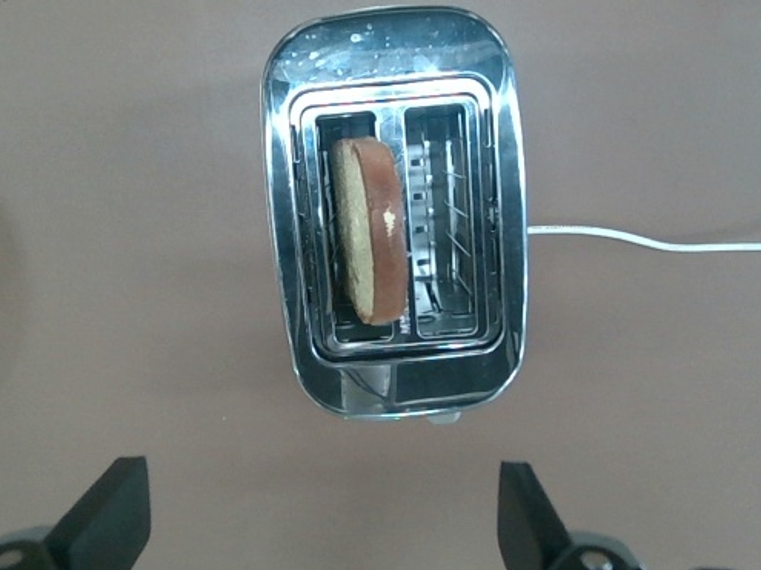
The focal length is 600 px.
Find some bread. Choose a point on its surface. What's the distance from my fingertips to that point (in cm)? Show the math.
Where the fingertips would meet: pixel (330, 475), depth ≈ 16.4 cm
Bread: pixel (363, 168), depth ≈ 30.8 cm
Ahead = object depth - fingertip depth = 30.8 - 16.4 = 14.4 cm
Right of the fingertips ≈ 0.8 cm
Down from the fingertips ≈ -10.7 cm
Distance = √(ahead² + right² + down²) = √(14.4² + 0.8² + (-10.7)²) = 18.0 cm
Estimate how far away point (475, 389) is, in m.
0.376
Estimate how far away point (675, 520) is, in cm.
59.0
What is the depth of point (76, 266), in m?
0.547
